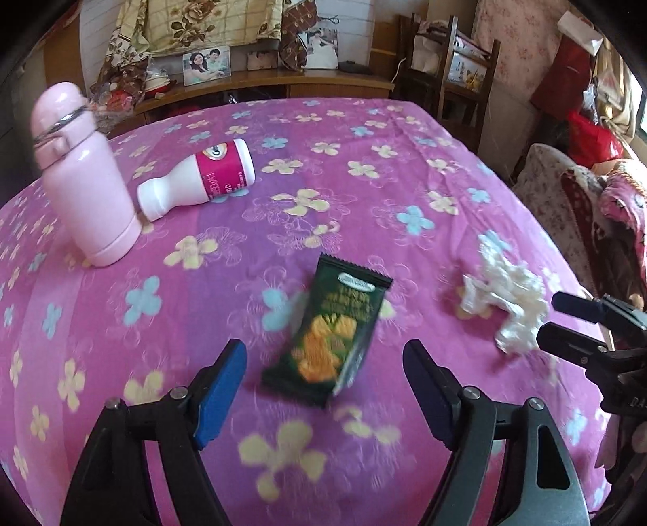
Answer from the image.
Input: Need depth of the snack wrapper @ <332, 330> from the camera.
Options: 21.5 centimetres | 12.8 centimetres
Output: 12.8 centimetres
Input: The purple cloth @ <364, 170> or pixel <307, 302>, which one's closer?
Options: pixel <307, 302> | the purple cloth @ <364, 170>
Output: pixel <307, 302>
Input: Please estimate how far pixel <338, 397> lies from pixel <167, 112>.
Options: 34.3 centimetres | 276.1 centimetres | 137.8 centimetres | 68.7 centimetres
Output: 137.8 centimetres
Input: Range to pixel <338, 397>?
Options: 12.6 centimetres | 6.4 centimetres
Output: 12.6 centimetres
